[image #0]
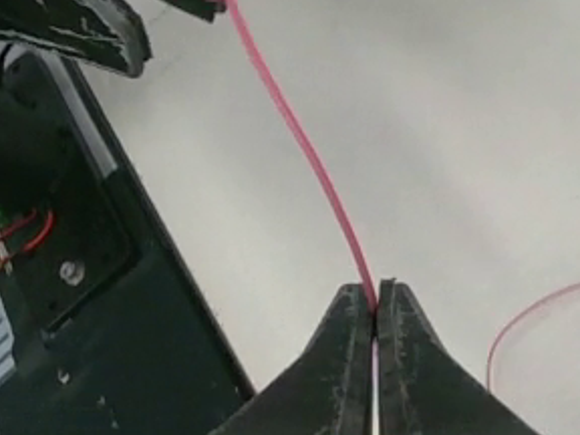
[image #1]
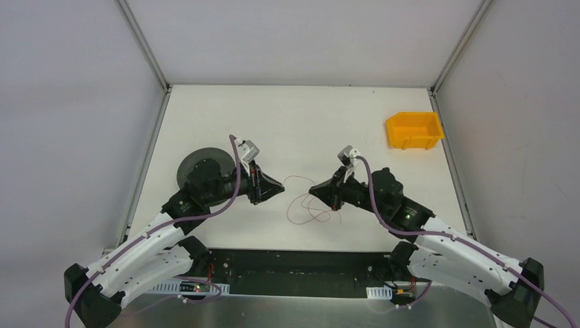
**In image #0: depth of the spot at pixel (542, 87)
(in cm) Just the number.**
38.6

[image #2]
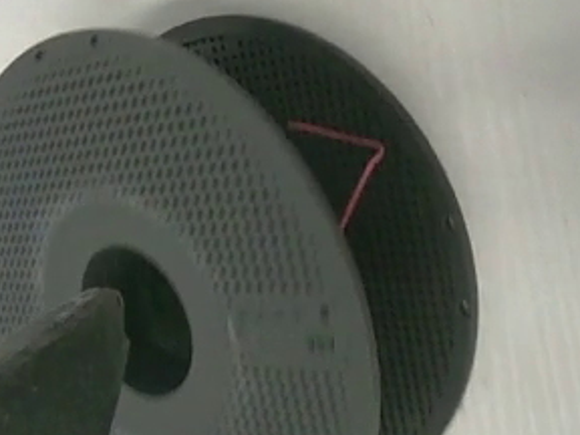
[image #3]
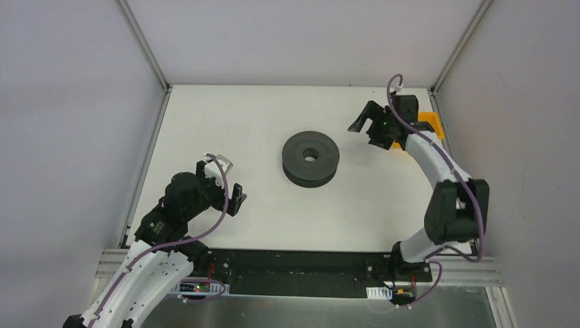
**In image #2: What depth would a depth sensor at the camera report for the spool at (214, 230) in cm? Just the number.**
27.0

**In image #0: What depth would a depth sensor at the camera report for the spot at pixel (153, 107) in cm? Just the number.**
51.2

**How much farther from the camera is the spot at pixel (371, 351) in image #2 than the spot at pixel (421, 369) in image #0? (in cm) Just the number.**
14.3

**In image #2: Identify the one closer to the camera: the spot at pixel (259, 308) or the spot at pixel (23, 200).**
spot at pixel (259, 308)

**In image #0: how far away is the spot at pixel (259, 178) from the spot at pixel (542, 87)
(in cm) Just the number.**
15.1

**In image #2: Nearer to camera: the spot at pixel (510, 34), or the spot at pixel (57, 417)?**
spot at pixel (57, 417)

